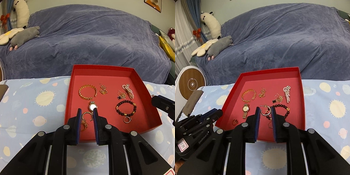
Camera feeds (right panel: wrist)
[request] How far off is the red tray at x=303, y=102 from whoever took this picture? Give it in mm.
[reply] 182 mm
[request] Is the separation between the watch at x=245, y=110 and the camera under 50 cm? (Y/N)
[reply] Y
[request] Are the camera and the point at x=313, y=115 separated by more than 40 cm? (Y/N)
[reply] N
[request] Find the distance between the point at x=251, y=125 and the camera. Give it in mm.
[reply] 83 mm
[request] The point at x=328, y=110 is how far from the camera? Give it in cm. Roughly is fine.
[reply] 18 cm
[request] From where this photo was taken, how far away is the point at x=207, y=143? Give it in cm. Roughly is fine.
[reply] 5 cm
